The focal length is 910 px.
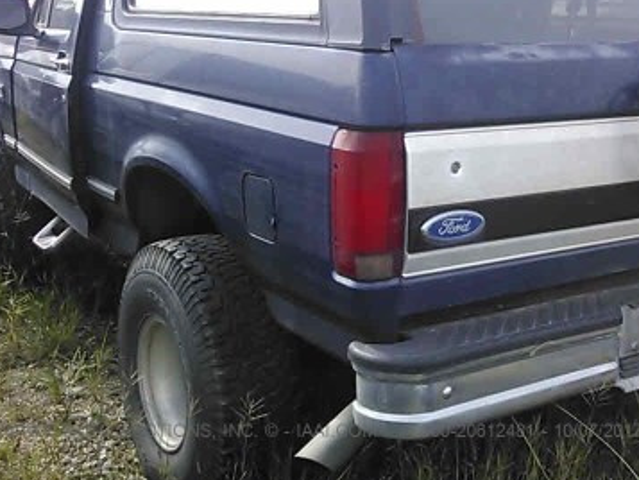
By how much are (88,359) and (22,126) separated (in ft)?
4.04

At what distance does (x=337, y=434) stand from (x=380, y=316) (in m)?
0.42

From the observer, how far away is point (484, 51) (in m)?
2.21

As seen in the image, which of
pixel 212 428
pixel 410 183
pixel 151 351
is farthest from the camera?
pixel 151 351

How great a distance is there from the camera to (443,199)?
7.03 feet

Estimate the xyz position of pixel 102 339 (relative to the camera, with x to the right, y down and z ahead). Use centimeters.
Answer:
(-100, 46, 433)

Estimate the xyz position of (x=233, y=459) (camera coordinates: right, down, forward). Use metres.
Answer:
(-0.25, 0.64, 2.68)

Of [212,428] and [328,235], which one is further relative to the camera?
[212,428]

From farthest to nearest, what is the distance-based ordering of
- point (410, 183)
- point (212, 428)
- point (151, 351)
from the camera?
point (151, 351) > point (212, 428) > point (410, 183)

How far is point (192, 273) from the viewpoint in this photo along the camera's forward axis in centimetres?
274

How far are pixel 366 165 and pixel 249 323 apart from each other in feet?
2.58

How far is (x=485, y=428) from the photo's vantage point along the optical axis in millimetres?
3055

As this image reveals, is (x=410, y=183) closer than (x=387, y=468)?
Yes

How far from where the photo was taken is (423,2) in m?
2.28

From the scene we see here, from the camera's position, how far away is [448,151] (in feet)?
6.98

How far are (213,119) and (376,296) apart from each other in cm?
82

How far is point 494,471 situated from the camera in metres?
2.82

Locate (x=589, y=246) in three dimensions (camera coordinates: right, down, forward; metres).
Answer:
(0.74, 0.02, 2.43)

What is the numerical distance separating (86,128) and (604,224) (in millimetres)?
2136

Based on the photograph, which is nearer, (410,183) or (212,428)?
(410,183)

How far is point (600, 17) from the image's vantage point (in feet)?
8.65

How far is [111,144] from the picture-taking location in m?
3.42

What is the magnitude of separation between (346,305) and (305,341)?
19.5 inches
